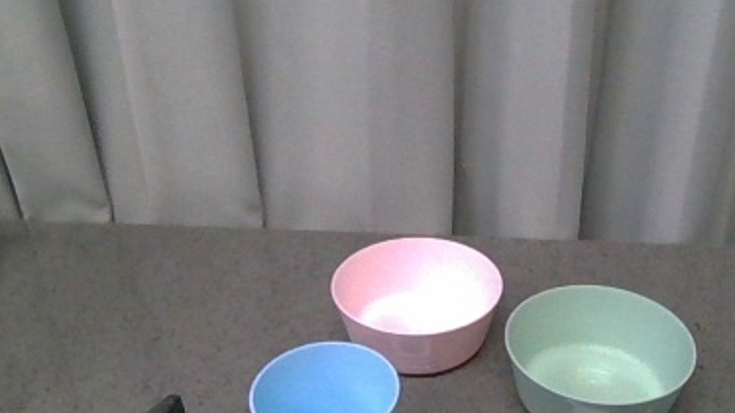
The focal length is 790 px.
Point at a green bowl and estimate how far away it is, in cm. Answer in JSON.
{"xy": [600, 354], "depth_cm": 54.7}
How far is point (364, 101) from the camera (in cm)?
64.2
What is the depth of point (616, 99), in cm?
66.9
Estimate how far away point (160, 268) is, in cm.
65.8
